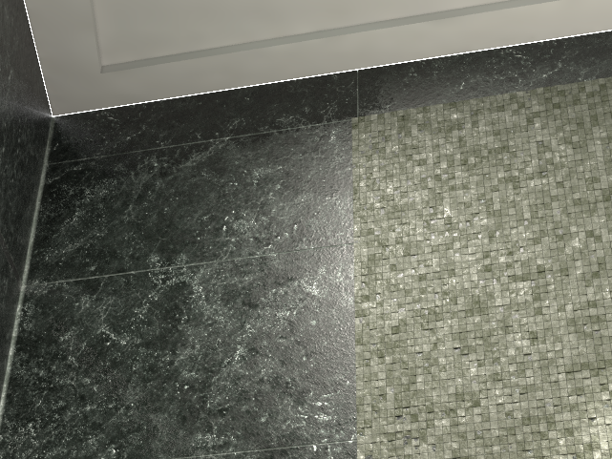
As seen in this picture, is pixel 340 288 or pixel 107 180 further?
pixel 107 180

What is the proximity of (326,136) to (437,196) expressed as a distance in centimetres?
43

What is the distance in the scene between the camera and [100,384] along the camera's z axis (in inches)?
97.8

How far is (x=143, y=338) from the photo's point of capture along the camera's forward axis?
2503mm

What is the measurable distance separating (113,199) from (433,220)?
40.5 inches

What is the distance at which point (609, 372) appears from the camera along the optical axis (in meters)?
1.99

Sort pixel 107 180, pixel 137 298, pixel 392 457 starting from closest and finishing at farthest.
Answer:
pixel 392 457
pixel 137 298
pixel 107 180

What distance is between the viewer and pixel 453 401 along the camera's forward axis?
2.10 metres

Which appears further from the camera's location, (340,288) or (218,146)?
(218,146)

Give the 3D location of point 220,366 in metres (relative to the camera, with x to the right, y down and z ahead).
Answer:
(-0.23, 0.38, 2.38)

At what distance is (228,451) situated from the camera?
226 cm

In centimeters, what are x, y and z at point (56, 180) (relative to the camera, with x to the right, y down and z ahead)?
(-77, -15, 287)

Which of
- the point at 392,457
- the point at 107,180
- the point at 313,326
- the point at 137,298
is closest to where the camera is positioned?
the point at 392,457

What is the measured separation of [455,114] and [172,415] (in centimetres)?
117

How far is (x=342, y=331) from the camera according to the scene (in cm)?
230

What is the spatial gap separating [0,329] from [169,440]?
1.87 feet

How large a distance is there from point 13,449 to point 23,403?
13 cm

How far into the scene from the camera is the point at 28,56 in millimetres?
2591

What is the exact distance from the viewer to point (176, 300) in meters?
2.52

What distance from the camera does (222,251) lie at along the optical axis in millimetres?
2543

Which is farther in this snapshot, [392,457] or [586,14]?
[586,14]

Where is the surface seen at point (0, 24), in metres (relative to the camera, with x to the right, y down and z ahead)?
(-0.74, -0.51, 2.27)

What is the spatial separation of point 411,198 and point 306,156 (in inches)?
14.8
